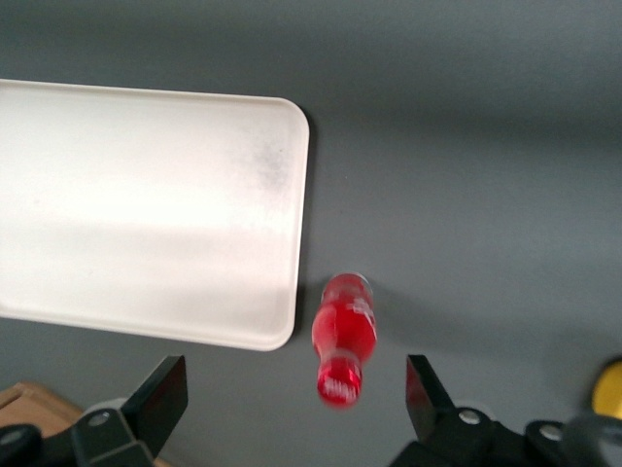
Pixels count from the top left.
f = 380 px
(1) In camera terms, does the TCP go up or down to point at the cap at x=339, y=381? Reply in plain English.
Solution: Direction: down.
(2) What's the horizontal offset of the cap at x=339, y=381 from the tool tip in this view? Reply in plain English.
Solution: It comes to 2.4 cm right.
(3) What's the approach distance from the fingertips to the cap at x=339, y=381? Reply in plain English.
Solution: That'd be 6.5 cm.
